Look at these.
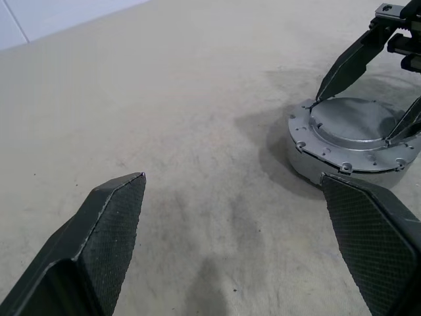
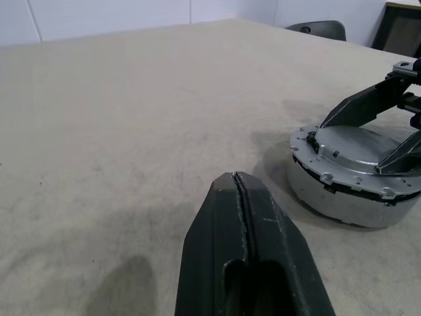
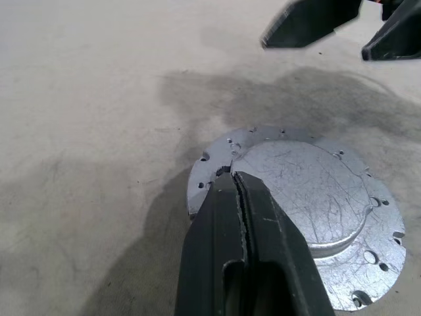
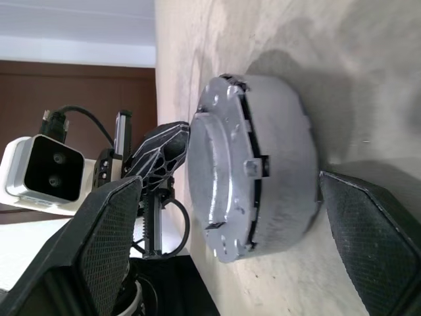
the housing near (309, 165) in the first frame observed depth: 19 cm.
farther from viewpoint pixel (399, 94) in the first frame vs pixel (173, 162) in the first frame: Pixel (399, 94) in the first frame.
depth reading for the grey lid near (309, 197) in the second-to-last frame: 11 cm.
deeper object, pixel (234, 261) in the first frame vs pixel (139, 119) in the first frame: Pixel (139, 119) in the first frame.
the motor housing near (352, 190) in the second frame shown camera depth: 16 cm.
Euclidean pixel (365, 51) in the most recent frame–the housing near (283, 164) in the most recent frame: 5 cm.
